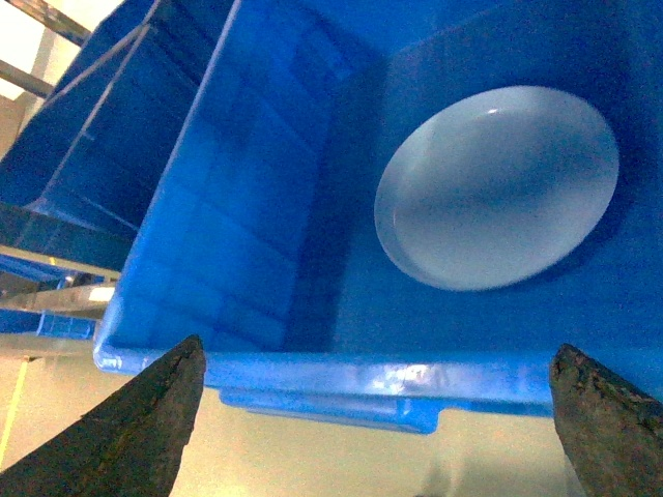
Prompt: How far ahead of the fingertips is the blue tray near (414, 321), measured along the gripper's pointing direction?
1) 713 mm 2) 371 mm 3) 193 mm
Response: 3

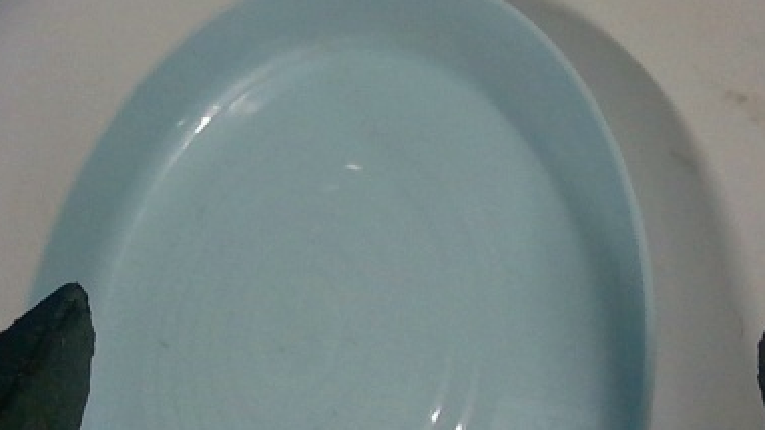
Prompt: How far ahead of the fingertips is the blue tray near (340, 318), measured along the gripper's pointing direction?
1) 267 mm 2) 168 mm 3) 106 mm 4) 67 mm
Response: 4

